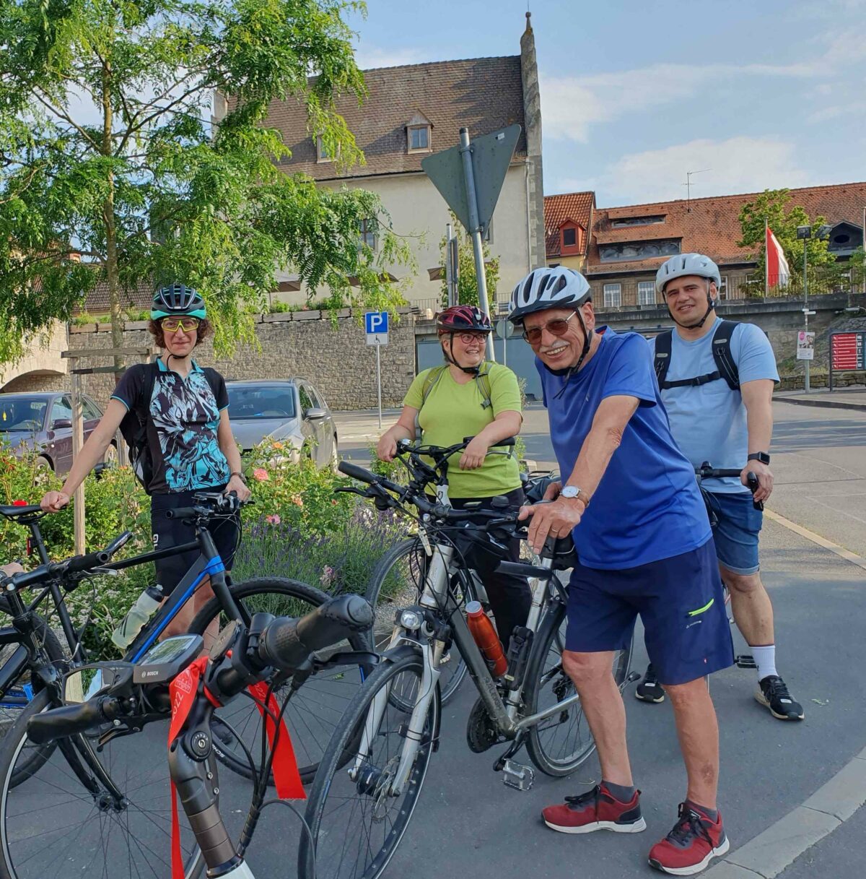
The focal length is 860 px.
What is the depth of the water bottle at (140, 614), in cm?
322.1
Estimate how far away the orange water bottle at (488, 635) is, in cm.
303.5
